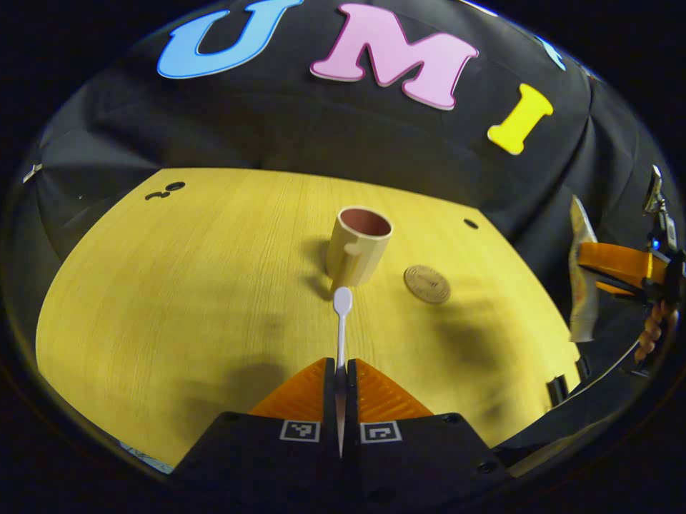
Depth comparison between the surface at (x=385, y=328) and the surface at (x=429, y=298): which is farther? The surface at (x=429, y=298)
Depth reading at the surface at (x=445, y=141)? 51.6 centimeters
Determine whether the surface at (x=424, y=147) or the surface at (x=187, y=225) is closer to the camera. The surface at (x=187, y=225)
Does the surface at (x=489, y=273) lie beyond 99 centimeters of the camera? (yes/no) No
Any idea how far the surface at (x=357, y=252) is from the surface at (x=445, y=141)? 52.3 centimeters
